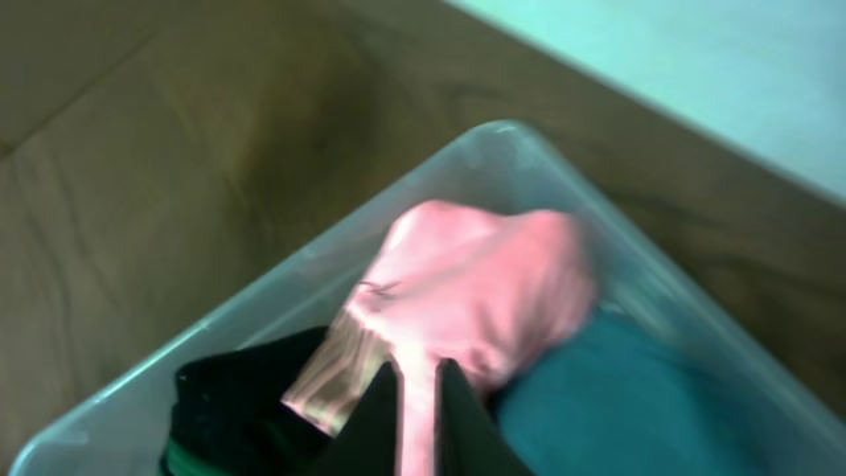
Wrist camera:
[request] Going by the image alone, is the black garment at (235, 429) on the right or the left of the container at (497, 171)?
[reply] left
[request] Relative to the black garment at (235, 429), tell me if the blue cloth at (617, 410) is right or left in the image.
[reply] right
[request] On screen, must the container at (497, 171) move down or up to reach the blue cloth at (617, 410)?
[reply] down
